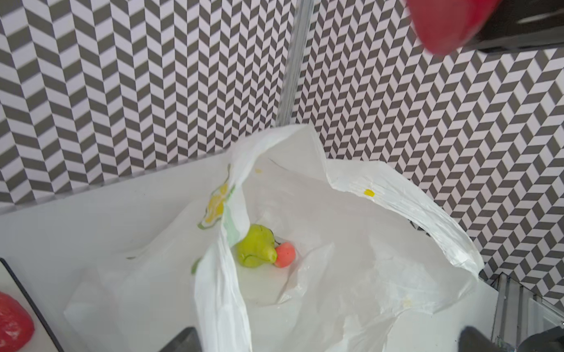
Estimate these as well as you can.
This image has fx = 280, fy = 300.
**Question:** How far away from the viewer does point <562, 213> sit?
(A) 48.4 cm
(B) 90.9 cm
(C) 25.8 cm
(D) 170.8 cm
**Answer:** A

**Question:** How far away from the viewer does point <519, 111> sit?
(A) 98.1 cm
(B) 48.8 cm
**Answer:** B

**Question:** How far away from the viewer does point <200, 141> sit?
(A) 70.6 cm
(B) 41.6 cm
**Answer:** A

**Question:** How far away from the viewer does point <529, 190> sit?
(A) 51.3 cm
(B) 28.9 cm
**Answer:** A

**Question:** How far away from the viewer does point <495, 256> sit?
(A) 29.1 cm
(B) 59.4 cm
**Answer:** B

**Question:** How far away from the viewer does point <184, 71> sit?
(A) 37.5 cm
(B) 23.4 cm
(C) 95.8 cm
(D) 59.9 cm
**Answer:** D

